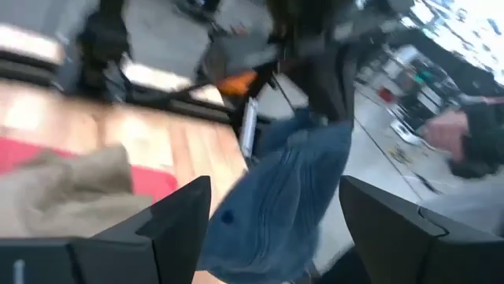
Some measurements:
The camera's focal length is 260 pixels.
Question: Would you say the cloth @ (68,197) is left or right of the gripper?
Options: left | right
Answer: left

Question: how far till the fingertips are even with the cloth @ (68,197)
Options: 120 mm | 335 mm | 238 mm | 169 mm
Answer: 169 mm

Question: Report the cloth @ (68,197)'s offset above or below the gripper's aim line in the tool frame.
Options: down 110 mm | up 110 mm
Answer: down 110 mm

